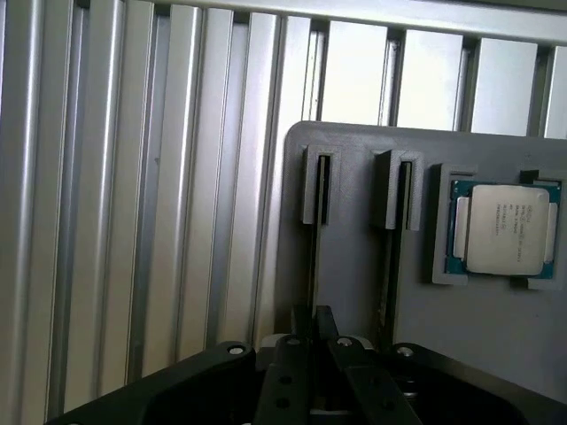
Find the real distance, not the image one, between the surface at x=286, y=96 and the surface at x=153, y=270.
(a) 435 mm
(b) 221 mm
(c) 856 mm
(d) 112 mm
(d)
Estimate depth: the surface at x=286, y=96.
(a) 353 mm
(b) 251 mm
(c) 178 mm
(c)
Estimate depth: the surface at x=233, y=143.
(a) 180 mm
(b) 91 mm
(a)
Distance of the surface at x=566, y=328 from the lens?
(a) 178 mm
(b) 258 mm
(a)
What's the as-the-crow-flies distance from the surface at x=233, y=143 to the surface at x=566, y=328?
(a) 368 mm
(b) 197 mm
(b)
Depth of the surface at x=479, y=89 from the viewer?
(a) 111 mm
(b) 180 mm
(b)
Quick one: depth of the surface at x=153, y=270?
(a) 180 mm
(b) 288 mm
(a)
